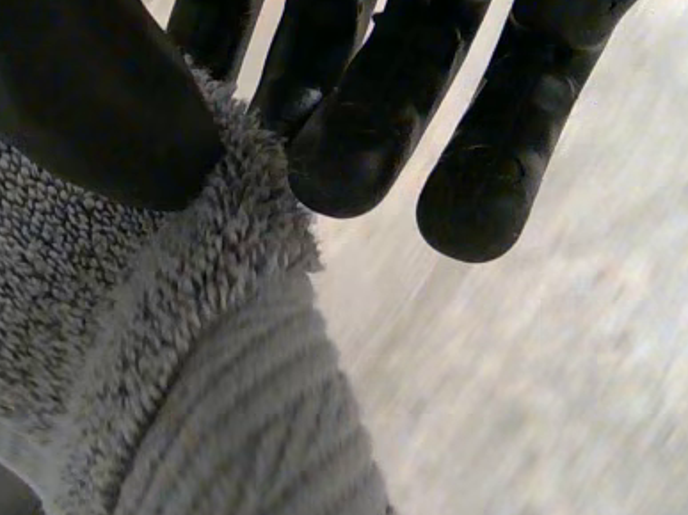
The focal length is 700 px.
how far apart the surface at 475,350 and the surface at 578,489
=> 14.3 cm.
Let me know the depth of the surface at 475,350.
=> 67.0 cm.
Check whether the distance from the camera to the surface at 598,405 is below 25 cm. Yes or no?
=> No.
What's the range from the camera to the surface at 502,386?
=> 65.4 cm.
Distance of the surface at 685,288 from camera < 100 cm? Yes or no?
=> Yes.
What's the depth to the surface at 616,411?
=> 62.6 cm.
